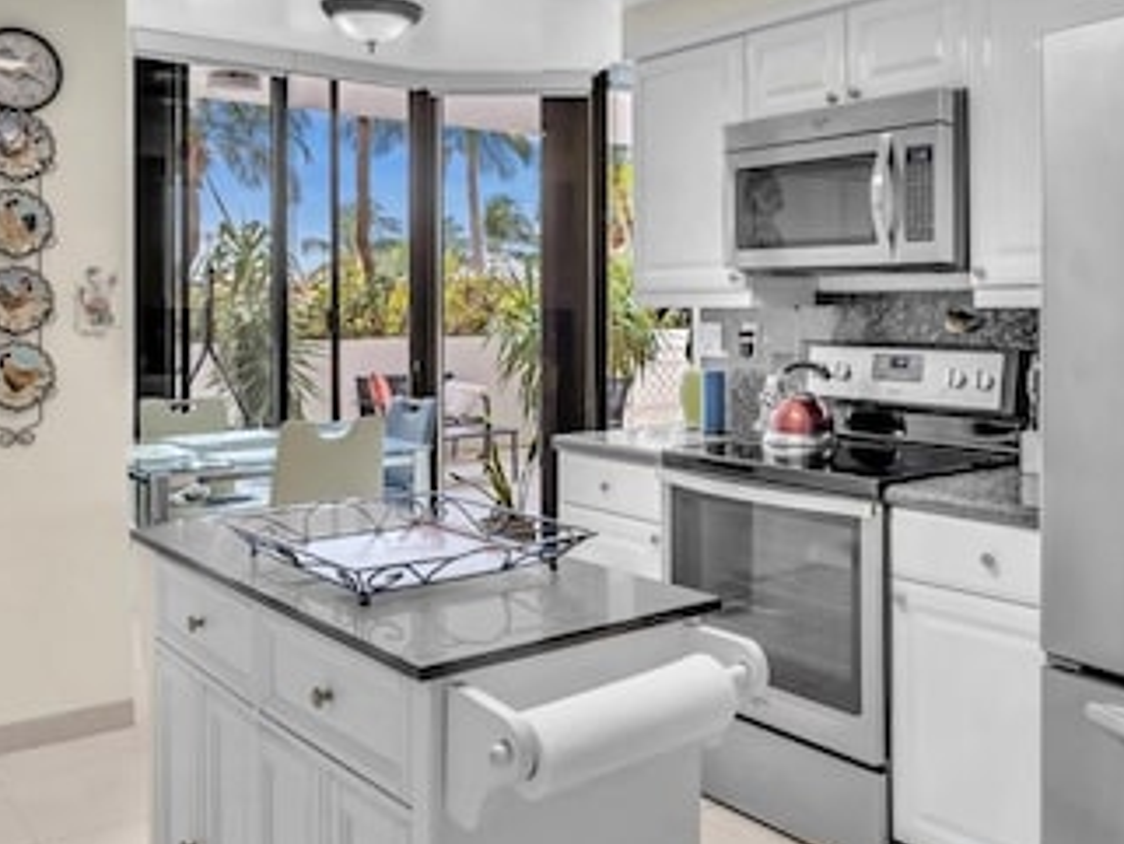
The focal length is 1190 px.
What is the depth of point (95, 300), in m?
3.801
